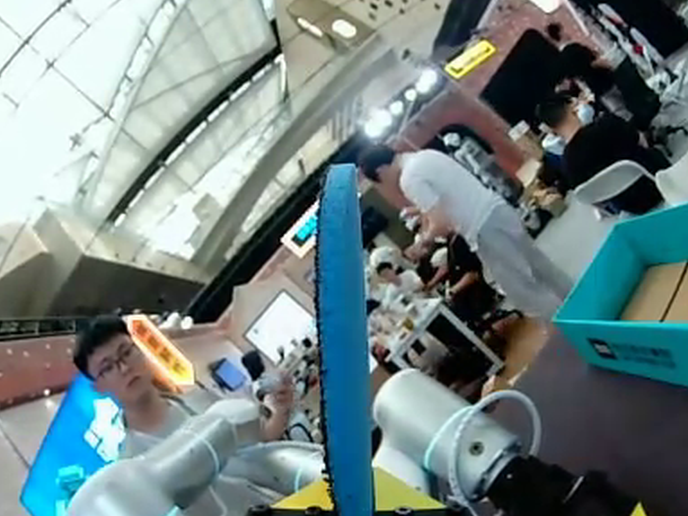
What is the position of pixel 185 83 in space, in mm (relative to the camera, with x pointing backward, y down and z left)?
(-5046, -2779, 2394)

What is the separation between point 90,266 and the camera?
470.3cm

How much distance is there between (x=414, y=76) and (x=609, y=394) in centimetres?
638.8

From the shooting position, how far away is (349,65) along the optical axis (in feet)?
19.86

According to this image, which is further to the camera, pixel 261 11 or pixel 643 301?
pixel 261 11

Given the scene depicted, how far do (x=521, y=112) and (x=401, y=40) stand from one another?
2.29m

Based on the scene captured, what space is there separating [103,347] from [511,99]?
18.954ft

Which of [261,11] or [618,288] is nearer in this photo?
[618,288]

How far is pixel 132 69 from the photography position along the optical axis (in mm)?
4126

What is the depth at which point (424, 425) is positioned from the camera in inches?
16.05

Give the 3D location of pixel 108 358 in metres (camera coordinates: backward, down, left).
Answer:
(-0.833, 0.233, 0.624)

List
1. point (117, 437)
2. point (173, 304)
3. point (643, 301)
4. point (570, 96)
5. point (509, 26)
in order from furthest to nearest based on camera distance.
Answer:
point (173, 304) → point (509, 26) → point (570, 96) → point (117, 437) → point (643, 301)

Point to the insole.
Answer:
[344, 356]

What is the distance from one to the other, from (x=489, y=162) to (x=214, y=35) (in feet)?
14.35

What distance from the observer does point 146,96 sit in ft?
15.11

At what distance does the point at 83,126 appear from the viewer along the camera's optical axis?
13.264 feet

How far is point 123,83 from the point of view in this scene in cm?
415.1

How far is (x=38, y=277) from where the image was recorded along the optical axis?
4.17 metres
